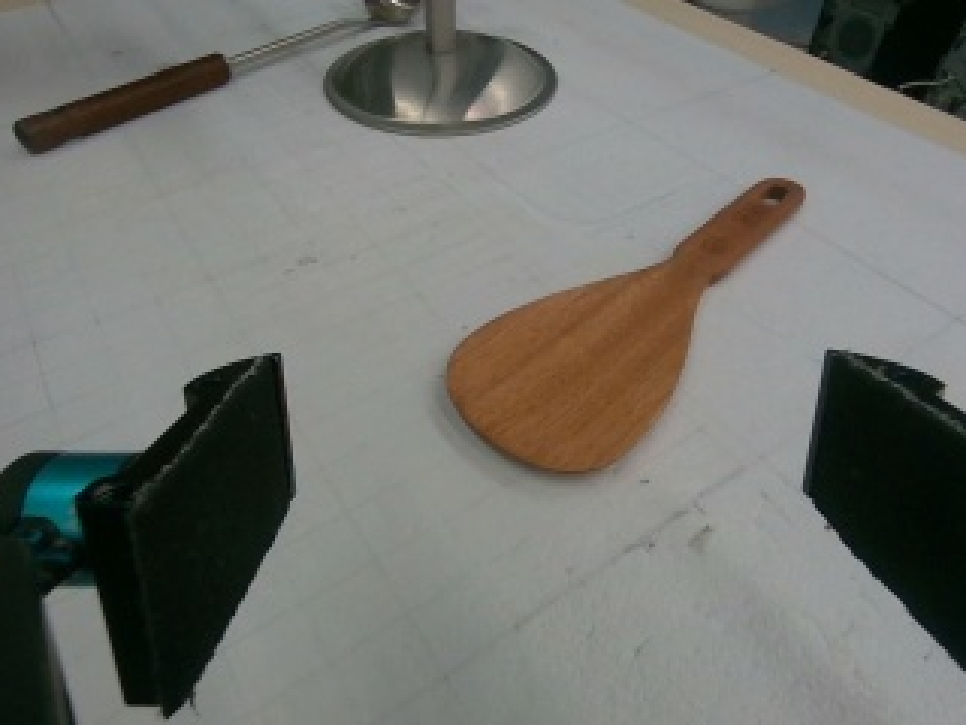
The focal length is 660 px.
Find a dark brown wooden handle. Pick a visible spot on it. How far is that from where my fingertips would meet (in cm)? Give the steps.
Where the fingertips would meet: pixel (531, 399), depth ~ 11.2 cm
Dark brown wooden handle: pixel (113, 107), depth ~ 37.2 cm
Forward = object depth - fingertip depth = 37.2 - 11.2 = 26.0 cm
Right of the fingertips ~ -21.8 cm
Down from the fingertips ~ -15.2 cm
Distance = sqrt(forward**2 + right**2 + down**2) = sqrt(26.0**2 + (-21.8)**2 + (-15.2)**2) = 37.2 cm
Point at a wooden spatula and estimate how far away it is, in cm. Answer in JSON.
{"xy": [566, 370], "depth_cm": 24.1}
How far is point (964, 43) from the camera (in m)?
1.385
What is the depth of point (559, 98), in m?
0.403
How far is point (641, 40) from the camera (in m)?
0.466
